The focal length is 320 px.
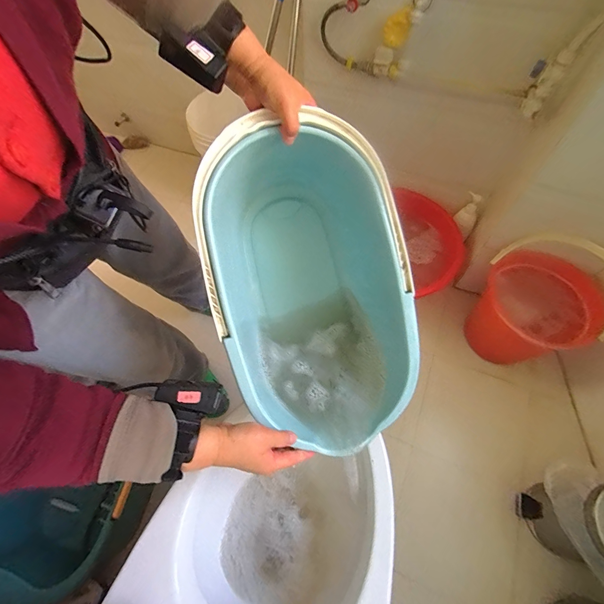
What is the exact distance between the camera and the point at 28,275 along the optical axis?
345 mm

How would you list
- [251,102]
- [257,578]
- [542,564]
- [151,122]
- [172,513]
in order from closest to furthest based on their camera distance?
[251,102] → [172,513] → [257,578] → [542,564] → [151,122]

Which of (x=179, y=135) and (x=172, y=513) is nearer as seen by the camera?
(x=172, y=513)

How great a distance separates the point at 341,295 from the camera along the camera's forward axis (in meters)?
0.570

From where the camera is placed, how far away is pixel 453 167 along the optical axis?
3.475ft

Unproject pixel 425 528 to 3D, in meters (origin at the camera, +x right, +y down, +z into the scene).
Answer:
(0.353, 0.648, 0.906)

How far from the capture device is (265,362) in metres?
0.522

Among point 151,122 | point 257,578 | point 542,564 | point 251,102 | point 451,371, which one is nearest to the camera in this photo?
point 251,102

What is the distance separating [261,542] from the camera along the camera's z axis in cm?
60.9

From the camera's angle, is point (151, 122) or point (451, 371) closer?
point (451, 371)

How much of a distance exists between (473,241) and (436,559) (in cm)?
98.4

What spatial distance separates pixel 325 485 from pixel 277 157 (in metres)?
0.613

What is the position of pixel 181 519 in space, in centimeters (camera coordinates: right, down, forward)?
(-19.6, 35.3, 51.5)

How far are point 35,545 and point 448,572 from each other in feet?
3.385

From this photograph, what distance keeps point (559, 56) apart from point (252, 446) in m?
0.991

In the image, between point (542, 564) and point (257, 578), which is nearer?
point (257, 578)

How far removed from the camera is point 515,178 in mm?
945

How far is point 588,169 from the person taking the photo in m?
0.768

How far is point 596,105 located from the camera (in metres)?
0.671

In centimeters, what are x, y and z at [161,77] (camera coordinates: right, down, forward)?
(-57.4, -91.6, 129.4)

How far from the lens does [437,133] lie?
40.10 inches

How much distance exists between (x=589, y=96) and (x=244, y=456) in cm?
96.7

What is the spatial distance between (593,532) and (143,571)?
836mm
